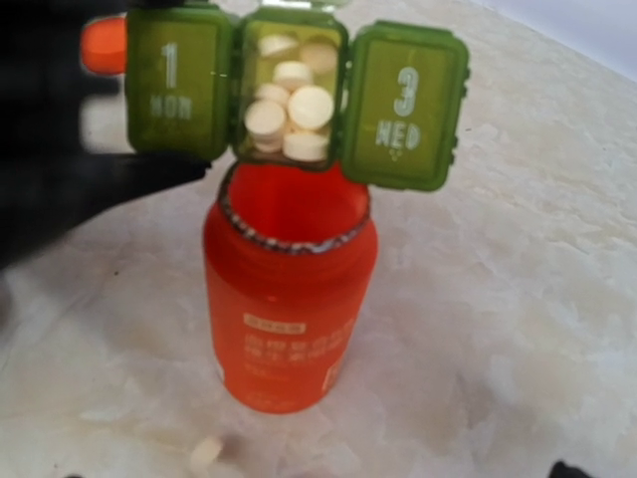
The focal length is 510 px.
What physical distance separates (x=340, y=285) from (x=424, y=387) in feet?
0.33

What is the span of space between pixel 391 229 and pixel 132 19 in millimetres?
182

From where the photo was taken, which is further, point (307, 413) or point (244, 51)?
point (307, 413)

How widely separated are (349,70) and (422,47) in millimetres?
19

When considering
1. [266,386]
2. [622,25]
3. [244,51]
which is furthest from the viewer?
[622,25]

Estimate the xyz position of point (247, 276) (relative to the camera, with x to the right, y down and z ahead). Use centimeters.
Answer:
(-1.8, 1.0, 13.5)

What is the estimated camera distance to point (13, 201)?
9.1cm

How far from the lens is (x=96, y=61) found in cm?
32.3

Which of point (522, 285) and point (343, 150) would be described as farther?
point (522, 285)

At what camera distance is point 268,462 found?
0.19 metres

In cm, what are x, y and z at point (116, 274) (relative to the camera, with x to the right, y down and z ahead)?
(-9.4, 1.7, 23.4)

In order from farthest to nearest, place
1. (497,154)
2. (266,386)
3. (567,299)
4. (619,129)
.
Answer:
(619,129) → (497,154) → (567,299) → (266,386)

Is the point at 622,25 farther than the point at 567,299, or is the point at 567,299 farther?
the point at 622,25

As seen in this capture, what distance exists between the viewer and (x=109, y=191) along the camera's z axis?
112 mm

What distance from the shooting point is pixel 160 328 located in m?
0.22

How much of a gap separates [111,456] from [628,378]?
242mm

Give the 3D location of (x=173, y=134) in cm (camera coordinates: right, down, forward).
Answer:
(-3.8, -2.8, 13.3)

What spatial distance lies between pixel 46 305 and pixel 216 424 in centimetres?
9.8

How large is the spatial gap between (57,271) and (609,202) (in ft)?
1.09

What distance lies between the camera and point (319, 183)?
0.462 feet

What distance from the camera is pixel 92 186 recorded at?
4.21 inches

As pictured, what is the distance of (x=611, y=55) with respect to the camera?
46.1 cm

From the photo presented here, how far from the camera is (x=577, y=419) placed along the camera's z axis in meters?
0.21
